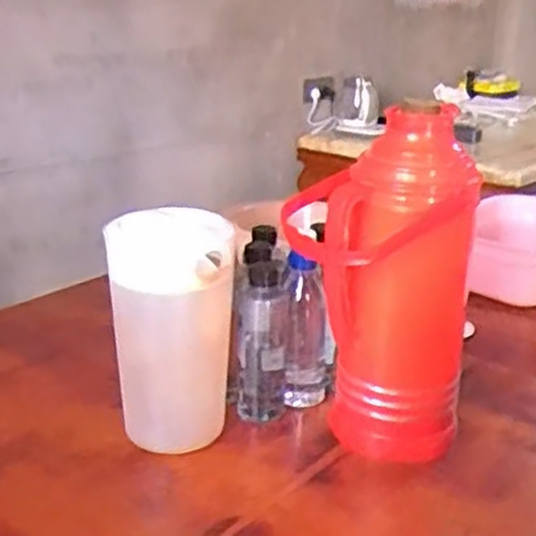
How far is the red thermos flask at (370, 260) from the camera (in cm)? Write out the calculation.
Edge pixels: (405, 100), (367, 457)
True size ≈ 36.5 cm
Size in the image = √((405 - 367)² + (457 - 100)²) = 359 px
Focal length ≈ 760 px
Distance = focal length × true size / size in the image = 760 × 36.5 / 359 = 77.3 cm
